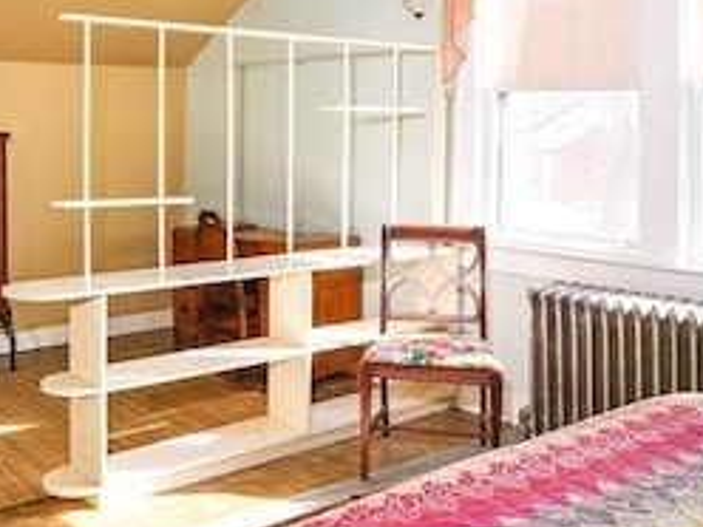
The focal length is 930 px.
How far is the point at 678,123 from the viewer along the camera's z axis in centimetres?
364

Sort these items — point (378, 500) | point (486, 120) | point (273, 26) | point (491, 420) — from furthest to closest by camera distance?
1. point (273, 26)
2. point (486, 120)
3. point (491, 420)
4. point (378, 500)

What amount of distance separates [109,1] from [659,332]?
11.5 ft

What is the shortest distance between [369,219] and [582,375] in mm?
1565

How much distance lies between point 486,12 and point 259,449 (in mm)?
2216

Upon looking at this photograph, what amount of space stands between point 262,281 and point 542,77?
1696 millimetres

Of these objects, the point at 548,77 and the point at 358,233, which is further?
the point at 358,233

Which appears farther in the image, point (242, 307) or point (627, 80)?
point (242, 307)

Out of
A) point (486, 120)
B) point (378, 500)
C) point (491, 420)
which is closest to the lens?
point (378, 500)

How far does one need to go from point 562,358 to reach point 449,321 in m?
0.50

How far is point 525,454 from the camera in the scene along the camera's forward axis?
6.09 feet

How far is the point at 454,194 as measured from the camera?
4.45 metres

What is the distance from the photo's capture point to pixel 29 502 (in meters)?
3.27

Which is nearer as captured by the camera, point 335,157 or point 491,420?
point 491,420

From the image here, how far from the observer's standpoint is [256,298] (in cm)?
497

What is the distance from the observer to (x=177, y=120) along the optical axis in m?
6.40

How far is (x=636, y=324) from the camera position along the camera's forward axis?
11.7 feet

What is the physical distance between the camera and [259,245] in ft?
16.3

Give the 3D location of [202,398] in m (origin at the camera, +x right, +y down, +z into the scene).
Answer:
(-0.76, 0.67, 4.62)

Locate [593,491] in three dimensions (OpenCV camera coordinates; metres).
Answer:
(0.41, 0.39, 1.70)

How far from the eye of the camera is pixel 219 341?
524 centimetres

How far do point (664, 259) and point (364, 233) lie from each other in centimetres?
167

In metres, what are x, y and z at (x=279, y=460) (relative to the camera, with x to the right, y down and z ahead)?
(-0.31, 0.80, 3.83)
